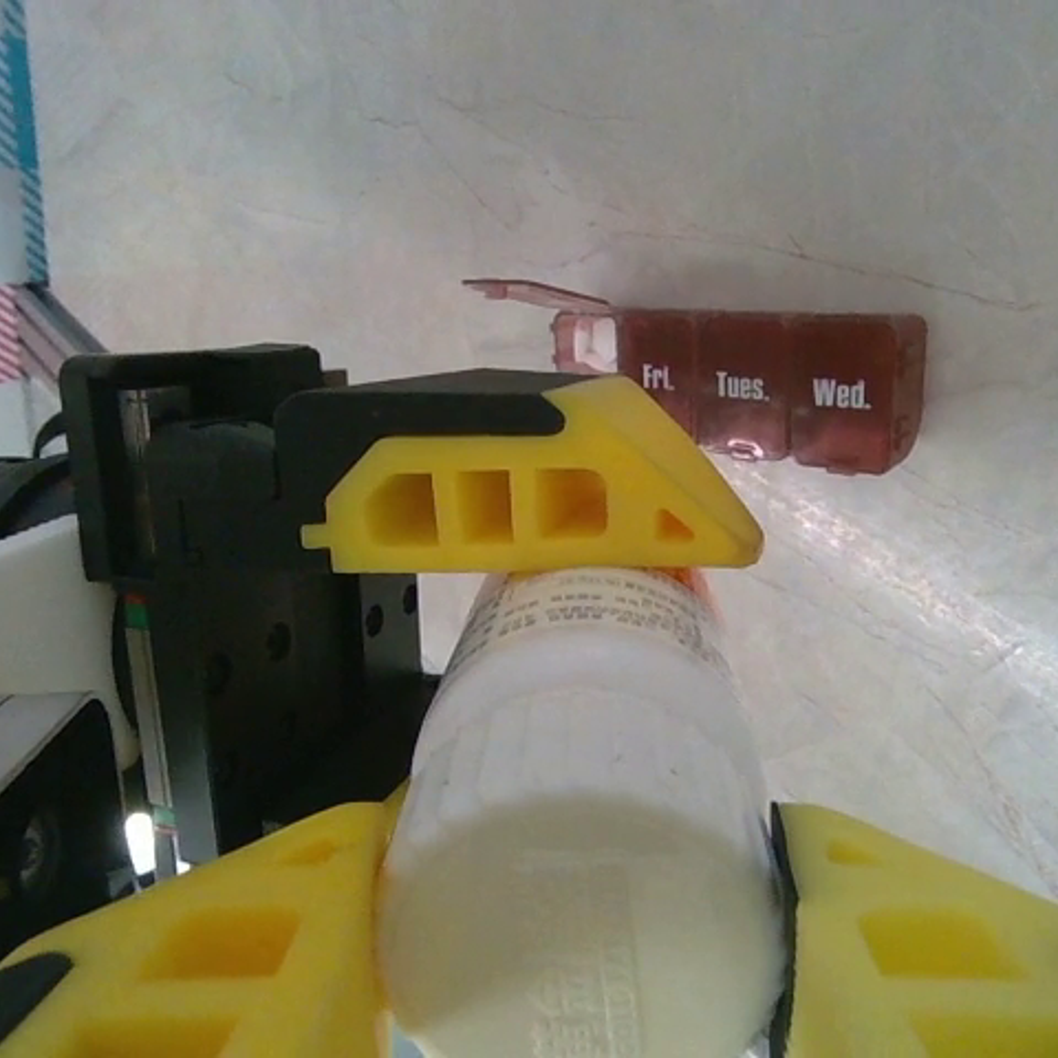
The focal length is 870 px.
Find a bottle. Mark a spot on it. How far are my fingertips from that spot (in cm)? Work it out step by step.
Where the fingertips would meet: pixel (576, 858), depth ≈ 9.3 cm
Bottle: pixel (580, 902), depth ≈ 7.8 cm
Forward = object depth - fingertip depth = 7.8 - 9.3 = -1.5 cm
Right of the fingertips ≈ 0.0 cm
Down from the fingertips ≈ -0.2 cm
Total distance = √(forward² + right² + down²) = √((-1.5)² + 0.0² + (-0.2)²) = 1.5 cm
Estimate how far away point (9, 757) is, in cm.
8.9
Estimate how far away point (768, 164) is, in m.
0.237
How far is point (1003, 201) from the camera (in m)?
0.201
